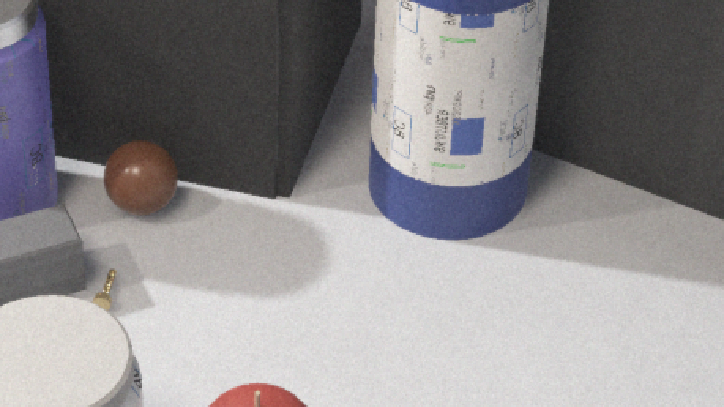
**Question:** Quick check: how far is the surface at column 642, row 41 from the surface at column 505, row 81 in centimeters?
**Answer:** 9 centimeters

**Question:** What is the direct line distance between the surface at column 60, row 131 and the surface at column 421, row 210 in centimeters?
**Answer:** 20 centimeters

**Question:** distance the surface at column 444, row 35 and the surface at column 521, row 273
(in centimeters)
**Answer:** 15 centimeters

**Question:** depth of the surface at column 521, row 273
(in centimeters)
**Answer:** 118 centimeters

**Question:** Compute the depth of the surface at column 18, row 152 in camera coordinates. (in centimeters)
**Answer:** 115 centimeters

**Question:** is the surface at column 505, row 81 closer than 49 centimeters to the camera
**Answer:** no

